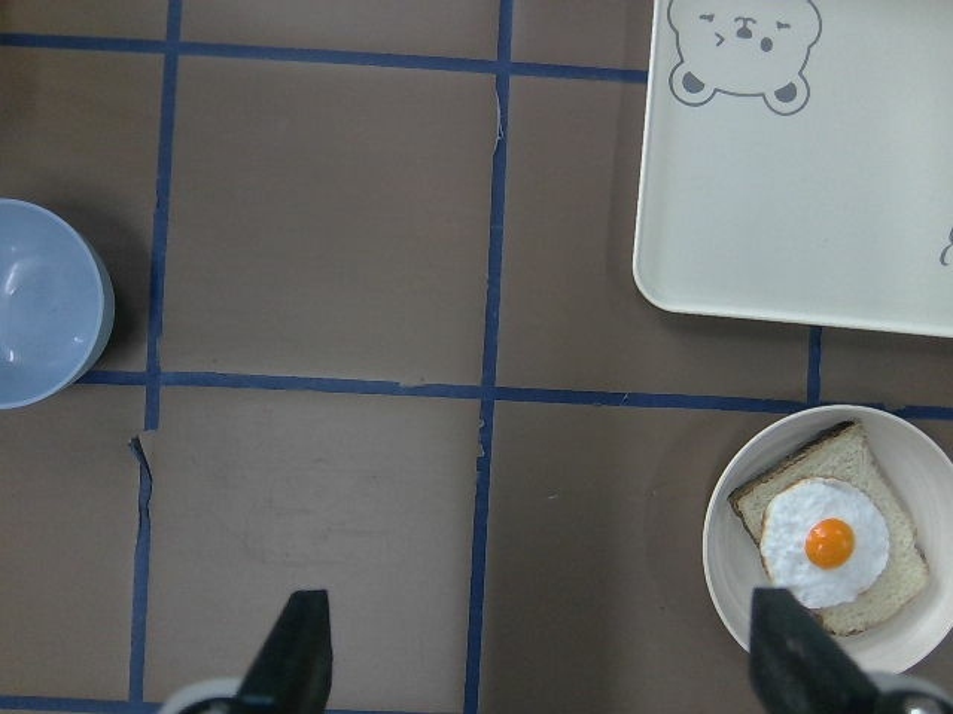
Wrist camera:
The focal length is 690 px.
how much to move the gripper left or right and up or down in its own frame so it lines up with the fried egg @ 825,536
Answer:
Move 22.3 centimeters to the right and 9.9 centimeters down.
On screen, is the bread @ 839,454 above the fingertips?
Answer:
Yes.
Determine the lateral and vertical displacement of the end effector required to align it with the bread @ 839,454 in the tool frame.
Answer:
The alignment correction needed for the bread @ 839,454 in the gripper frame is 23.9 centimeters to the right and 4.7 centimeters down.
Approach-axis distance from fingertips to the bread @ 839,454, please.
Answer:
About 32.7 centimeters, forward only.
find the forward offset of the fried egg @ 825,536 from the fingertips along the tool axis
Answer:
30.7 centimeters.
